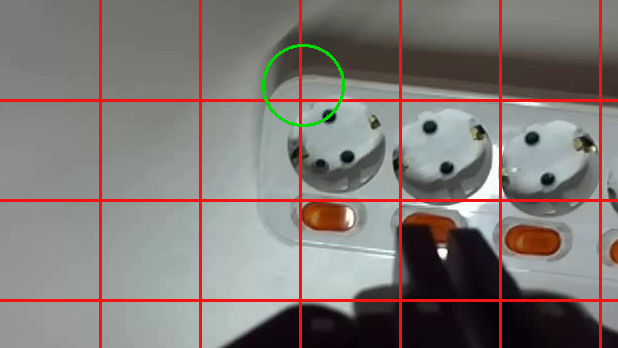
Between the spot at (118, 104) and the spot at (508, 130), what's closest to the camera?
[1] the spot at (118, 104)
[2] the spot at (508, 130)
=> [2] the spot at (508, 130)
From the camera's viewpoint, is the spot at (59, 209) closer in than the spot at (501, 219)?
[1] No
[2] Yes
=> [1] No
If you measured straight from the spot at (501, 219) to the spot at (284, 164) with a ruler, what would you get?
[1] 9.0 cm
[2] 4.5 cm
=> [1] 9.0 cm
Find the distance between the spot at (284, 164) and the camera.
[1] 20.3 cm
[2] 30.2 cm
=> [2] 30.2 cm
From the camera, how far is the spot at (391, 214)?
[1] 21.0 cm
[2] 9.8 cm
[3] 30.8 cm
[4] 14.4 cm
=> [3] 30.8 cm
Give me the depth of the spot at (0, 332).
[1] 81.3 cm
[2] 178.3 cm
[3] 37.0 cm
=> [3] 37.0 cm
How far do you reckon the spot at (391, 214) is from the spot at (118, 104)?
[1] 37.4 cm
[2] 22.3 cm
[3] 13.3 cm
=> [3] 13.3 cm
